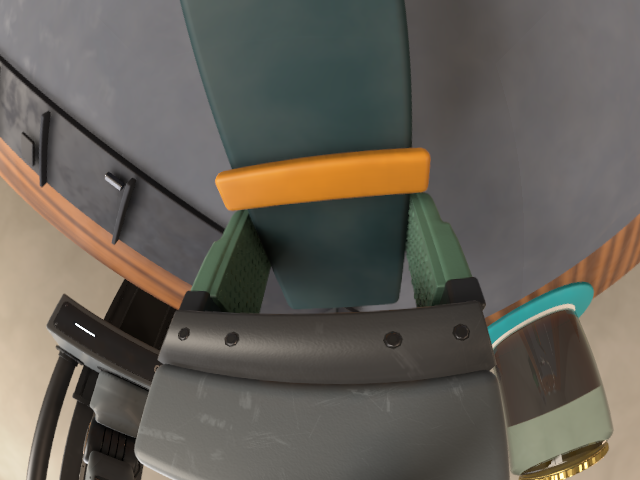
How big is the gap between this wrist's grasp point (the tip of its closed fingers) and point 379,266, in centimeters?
3.2

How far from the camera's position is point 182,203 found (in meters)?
0.22

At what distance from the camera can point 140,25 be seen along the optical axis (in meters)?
0.11

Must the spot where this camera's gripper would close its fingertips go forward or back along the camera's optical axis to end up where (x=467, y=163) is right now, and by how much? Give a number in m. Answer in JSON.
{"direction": "forward", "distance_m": 0.056}

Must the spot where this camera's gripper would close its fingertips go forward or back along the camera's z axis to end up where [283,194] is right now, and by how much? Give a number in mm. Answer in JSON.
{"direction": "back", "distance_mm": 32}

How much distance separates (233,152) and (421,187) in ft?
0.24

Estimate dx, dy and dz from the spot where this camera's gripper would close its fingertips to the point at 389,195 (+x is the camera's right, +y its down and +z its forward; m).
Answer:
(0.023, -0.014, -0.026)

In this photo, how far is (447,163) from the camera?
7.44 inches

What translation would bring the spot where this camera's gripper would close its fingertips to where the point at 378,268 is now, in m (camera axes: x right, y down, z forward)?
(0.025, 0.020, 0.006)

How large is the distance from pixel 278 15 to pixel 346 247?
10.4cm

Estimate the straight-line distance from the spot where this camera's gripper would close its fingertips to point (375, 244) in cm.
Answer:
2.3

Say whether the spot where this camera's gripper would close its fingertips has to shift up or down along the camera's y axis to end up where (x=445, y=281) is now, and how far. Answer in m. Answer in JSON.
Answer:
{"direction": "down", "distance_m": 0.018}

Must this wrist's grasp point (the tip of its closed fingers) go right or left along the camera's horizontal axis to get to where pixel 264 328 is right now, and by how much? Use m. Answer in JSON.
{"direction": "left", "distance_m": 0.022}

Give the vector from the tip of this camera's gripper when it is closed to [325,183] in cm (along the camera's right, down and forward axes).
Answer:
(-0.4, -1.6, -3.6)

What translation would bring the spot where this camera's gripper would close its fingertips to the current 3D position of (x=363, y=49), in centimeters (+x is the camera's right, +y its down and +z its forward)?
(0.7, -5.5, -6.5)

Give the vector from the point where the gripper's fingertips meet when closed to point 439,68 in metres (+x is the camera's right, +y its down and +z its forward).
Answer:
(0.076, -0.113, 0.007)

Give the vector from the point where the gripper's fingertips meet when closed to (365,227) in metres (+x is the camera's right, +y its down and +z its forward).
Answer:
(0.014, -0.001, -0.013)

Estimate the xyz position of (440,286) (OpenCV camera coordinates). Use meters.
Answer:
(0.038, 0.015, 0.075)

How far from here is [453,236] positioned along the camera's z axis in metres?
0.09

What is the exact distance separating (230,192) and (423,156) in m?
0.07
